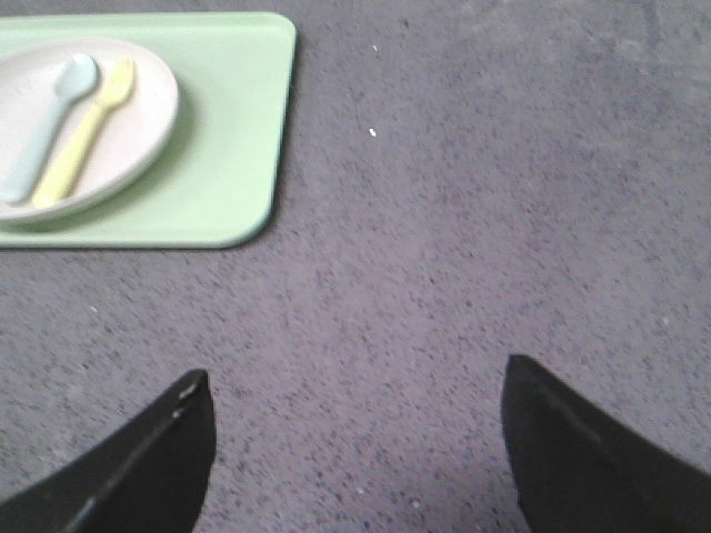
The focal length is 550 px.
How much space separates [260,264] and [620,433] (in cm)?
29.7

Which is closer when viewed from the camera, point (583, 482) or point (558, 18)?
point (583, 482)

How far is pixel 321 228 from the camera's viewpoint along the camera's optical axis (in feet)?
1.240

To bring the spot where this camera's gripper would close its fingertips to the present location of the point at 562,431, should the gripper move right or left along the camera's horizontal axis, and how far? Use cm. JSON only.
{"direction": "right", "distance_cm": 3.0}

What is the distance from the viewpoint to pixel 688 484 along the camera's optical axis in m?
0.068

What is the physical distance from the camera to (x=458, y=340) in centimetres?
32.2

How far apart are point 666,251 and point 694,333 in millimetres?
59

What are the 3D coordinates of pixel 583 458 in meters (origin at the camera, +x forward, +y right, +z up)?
(0.079, 0.033, -0.029)

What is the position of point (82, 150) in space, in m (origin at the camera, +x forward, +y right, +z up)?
(0.429, -0.210, 0.080)

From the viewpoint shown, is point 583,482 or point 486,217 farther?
point 486,217

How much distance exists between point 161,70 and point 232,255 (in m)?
0.192

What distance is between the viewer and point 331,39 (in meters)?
0.511

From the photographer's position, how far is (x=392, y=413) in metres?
0.298

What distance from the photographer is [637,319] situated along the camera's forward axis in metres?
0.325

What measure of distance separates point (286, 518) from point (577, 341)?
187mm

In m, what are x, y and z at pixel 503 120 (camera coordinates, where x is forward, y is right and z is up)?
(0.435, 0.120, 0.105)

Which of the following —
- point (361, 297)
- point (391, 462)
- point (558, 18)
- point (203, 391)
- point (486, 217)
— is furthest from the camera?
point (558, 18)

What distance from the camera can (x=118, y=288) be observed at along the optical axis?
13.98 inches

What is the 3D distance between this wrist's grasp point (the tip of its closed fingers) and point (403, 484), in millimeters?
182

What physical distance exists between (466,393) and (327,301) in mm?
100

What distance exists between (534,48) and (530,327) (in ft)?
0.932

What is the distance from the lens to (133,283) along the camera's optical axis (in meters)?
0.357

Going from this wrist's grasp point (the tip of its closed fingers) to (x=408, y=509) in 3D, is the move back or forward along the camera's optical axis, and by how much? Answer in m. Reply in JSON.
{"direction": "forward", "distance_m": 0.153}

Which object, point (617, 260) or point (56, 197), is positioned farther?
point (56, 197)

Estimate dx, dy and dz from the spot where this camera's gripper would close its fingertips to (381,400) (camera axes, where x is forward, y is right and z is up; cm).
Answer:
(18.6, 1.3, -4.9)

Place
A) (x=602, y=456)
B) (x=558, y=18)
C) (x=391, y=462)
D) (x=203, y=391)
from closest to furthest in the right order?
(x=602, y=456) → (x=203, y=391) → (x=391, y=462) → (x=558, y=18)

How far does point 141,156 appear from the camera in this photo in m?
0.395
